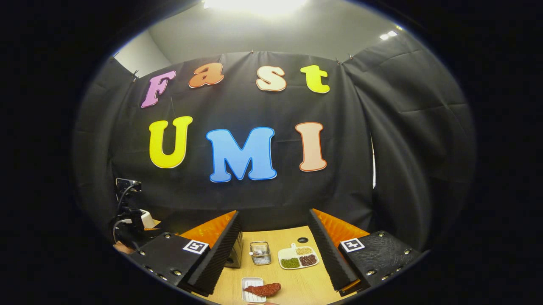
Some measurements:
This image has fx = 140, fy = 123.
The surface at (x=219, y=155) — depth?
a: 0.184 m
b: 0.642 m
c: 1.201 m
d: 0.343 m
b: 0.642 m
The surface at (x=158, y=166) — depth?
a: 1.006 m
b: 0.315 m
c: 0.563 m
c: 0.563 m
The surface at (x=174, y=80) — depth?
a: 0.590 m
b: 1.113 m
a: 0.590 m
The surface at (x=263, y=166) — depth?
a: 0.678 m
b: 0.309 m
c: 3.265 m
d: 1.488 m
a: 0.678 m
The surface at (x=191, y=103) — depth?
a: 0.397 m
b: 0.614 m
b: 0.614 m
